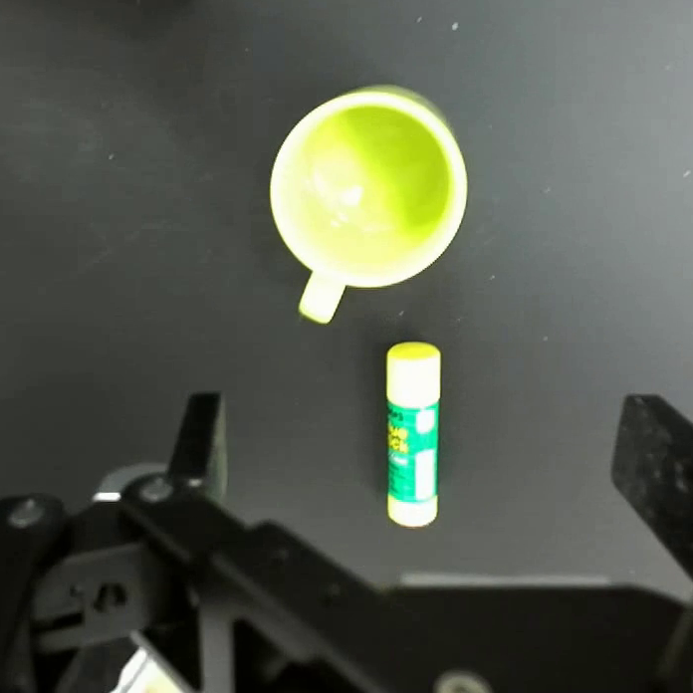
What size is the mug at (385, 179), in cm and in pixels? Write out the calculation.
True size ≈ 8.6 cm
Opposite edges: (281, 236), (455, 142)
Size in pixels = √((455 − 281)² + (236 − 142)²) = 198 px
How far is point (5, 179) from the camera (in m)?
0.453
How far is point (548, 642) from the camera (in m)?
0.086
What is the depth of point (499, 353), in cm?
43.5
